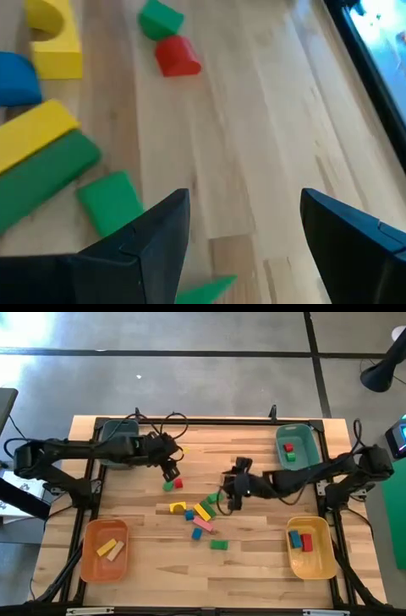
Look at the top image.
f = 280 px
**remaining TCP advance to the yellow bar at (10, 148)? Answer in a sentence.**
In the gripper's forward direction, the gap from the tips to the yellow bar at (10, 148) measures 0.057 m.

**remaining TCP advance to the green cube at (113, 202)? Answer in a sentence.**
In the gripper's forward direction, the gap from the tips to the green cube at (113, 202) measures 0.051 m.

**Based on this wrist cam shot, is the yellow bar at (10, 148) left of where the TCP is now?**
Yes

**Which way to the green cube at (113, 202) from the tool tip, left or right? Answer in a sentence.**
Compared with the jaws, the green cube at (113, 202) is off to the left.

